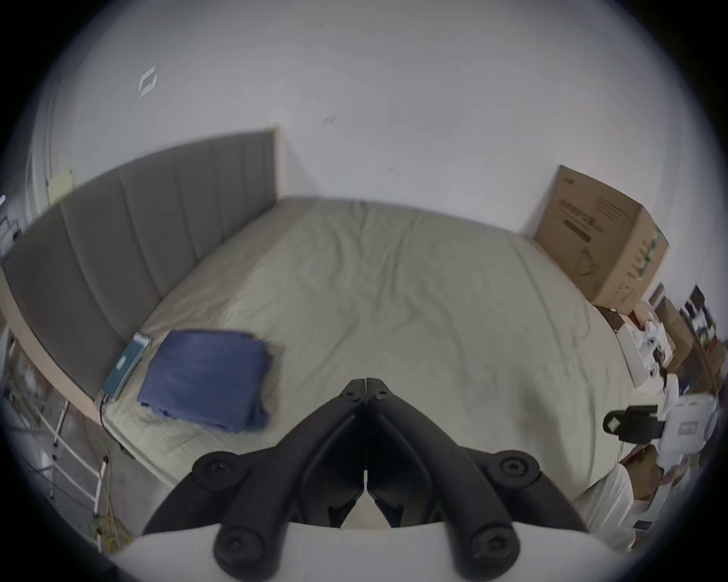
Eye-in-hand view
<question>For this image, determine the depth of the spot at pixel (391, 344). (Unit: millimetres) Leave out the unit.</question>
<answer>393</answer>
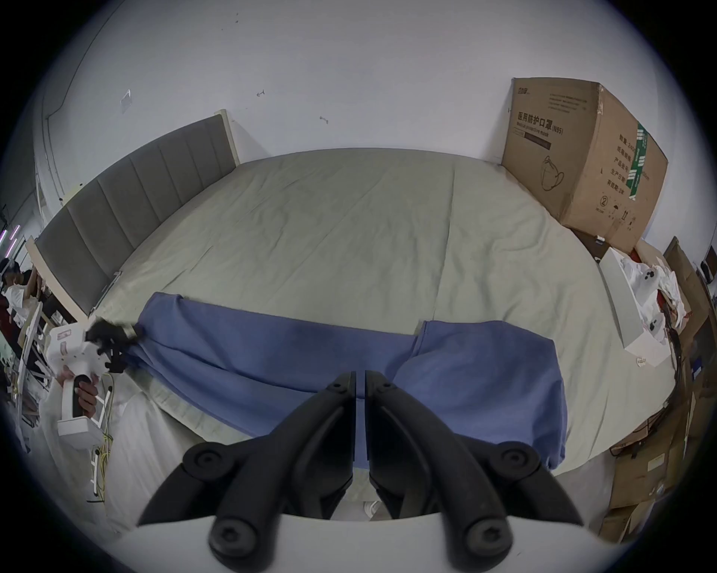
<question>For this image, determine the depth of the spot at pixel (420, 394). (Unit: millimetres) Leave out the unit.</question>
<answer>185</answer>
